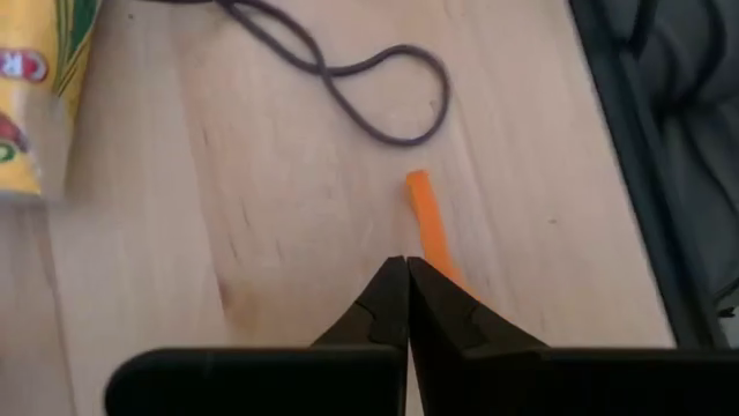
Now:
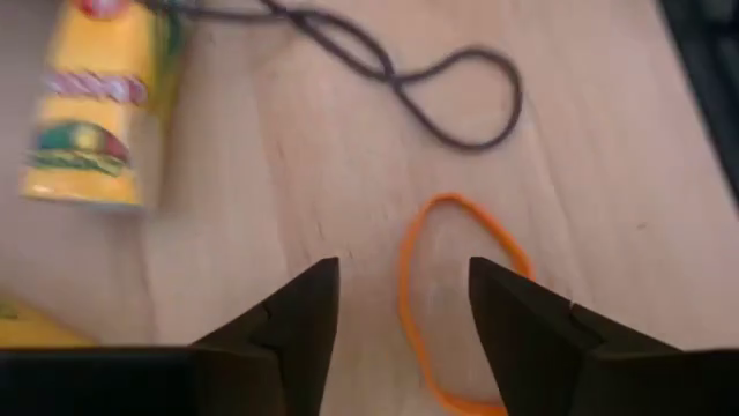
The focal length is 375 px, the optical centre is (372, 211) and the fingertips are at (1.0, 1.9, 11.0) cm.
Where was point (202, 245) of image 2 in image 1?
[119, 237]
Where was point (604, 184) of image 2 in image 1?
[522, 183]
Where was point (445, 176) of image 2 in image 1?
[375, 171]
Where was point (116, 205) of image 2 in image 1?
[10, 193]
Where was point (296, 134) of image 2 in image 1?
[223, 123]
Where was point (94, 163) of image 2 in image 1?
out of view
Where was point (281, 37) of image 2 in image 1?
[209, 21]
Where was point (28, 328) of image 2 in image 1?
out of view
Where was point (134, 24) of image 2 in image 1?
out of view
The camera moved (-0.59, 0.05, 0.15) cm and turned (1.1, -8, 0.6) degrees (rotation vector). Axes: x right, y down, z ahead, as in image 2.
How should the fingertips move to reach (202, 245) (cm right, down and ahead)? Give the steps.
In image 1: (119, 237)
Lens distortion: small, but the shift is too small to rely on once the turn is undone
Estimated depth ~ 12.7 cm
Right of the camera = (x - centre x) * depth / focal length = (202 - 372) * 12.7 / 375 = -5.8 cm
Down from the camera = (y - centre y) * depth / focal length = (245 - 211) * 12.7 / 375 = 1.2 cm
From the fingertips = (right, down, depth) - fingertips = (-5.8, 1.2, 12.7) - (1.0, 1.9, 11.0) = (-6.8, -0.7, 1.7) cm
Between the fingers? no
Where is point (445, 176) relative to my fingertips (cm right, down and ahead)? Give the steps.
In image 1: (375, 171)
Lens distortion: small
Corrected for the turn = (375, 171) rotated by (-1.1, 8, -0.6) degrees = (427, 178)
Disparity in x = 427 - 445 = -18 px
Pixels from centre = 427 - 372 = 55 px
Depth = (focal length * move right - pixels from centre * move ahead) / disparity = (375 * (-0.59) - 55 * 0.15) / (-18) = (-221.25 - 8.25) / (-18) = -229.5 / (-18) = 12.8 cm
Right of the camera = (x - centre x) * depth / focal length = (445 - 372) * 12.8 / 375 = 2.5 cm
Down from the camera = (y - centre y) * depth / focal length = (176 - 211) * 12.8 / 375 = -1.2 cm
From the fingertips = (right, down, depth) - fingertips = (2.5, -1.2, 12.8) - (1.0, 1.9, 11.0) = (1.5, -3.1, 1.8) cm
Between the fingers? no
